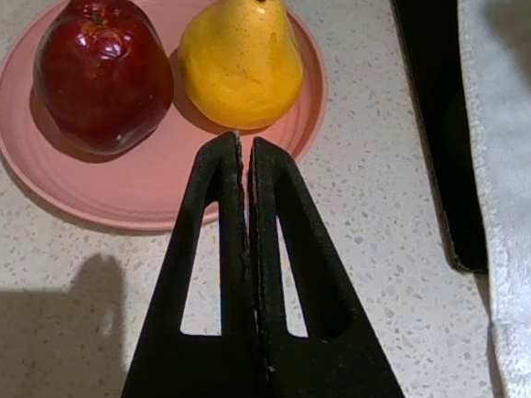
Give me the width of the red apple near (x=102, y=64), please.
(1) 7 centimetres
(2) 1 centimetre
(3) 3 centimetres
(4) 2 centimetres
1
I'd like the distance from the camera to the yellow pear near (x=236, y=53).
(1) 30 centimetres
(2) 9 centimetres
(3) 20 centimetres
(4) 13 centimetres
1
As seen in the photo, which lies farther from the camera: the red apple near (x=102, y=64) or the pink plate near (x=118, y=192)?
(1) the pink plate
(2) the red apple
1
